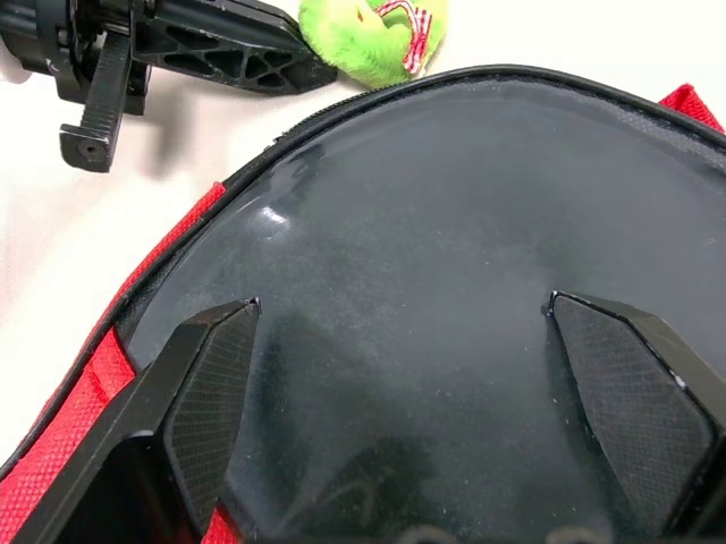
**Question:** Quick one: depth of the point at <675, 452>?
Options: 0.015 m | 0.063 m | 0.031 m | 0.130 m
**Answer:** 0.063 m

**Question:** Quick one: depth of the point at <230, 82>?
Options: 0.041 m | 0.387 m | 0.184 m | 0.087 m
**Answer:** 0.184 m

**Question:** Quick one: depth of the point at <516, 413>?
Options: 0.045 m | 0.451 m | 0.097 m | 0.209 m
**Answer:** 0.097 m

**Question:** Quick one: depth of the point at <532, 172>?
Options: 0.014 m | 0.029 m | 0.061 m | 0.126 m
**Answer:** 0.126 m

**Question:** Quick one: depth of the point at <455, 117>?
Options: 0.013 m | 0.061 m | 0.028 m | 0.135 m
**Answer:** 0.135 m

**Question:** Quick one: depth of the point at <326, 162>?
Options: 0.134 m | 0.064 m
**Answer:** 0.134 m

